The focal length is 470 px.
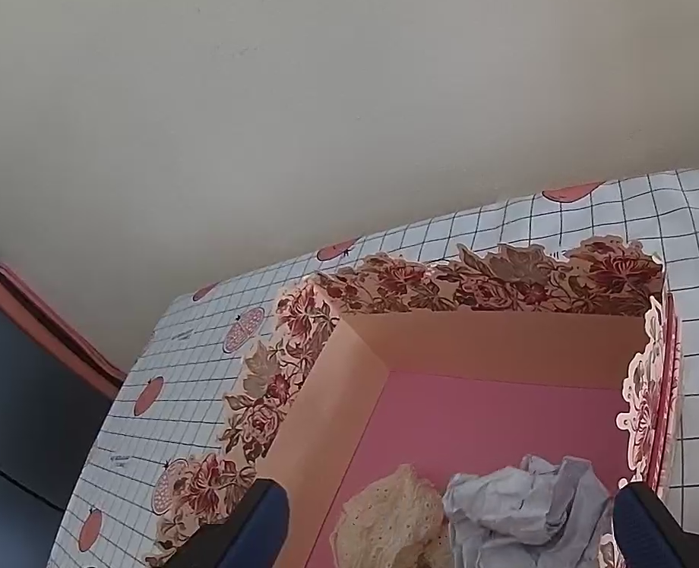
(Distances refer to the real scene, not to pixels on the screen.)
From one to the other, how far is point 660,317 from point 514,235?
0.868 ft

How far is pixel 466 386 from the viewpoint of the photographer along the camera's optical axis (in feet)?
1.054

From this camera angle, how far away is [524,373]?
11.20 inches

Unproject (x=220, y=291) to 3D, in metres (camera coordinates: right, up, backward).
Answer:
(-0.204, -0.007, -0.720)

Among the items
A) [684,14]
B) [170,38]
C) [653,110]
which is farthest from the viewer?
[170,38]

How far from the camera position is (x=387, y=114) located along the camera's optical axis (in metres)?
0.508

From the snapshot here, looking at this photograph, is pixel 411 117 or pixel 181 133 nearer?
pixel 411 117

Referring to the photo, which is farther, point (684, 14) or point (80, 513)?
point (80, 513)

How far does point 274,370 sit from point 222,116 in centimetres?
42.8

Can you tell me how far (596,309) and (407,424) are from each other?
171mm

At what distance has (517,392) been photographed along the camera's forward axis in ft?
0.954

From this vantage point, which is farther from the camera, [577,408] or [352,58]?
[352,58]

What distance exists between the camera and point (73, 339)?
1.442 metres

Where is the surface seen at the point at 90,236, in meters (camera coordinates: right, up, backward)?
(-0.593, 0.126, -0.942)

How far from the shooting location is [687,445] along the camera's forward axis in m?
0.198

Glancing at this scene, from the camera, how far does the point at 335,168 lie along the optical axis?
59.2 cm

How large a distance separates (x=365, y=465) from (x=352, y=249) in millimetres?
292

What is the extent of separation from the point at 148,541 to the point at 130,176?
58.5 cm

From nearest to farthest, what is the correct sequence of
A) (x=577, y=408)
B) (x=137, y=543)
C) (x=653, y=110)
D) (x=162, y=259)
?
(x=577, y=408) < (x=653, y=110) < (x=137, y=543) < (x=162, y=259)

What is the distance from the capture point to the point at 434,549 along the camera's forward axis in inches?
8.78

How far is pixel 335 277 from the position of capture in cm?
30.3

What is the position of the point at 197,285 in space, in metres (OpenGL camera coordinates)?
(-0.311, 0.005, -0.923)

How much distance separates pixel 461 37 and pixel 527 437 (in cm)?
37.5
